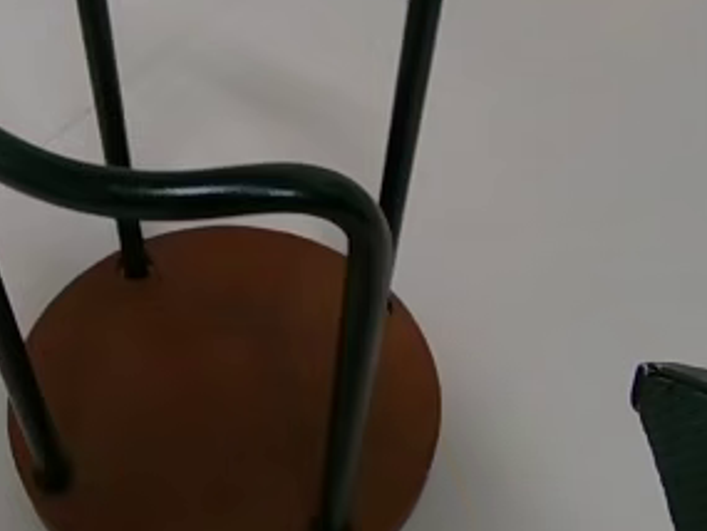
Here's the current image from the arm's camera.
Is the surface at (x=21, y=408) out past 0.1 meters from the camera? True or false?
True.
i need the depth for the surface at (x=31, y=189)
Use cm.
11.5 centimeters.
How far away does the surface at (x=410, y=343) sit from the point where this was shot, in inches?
9.7 inches.
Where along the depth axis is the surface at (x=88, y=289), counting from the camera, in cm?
25.1 centimeters.
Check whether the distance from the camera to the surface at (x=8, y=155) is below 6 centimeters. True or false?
False.
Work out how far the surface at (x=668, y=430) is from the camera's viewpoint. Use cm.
10.4 centimeters.
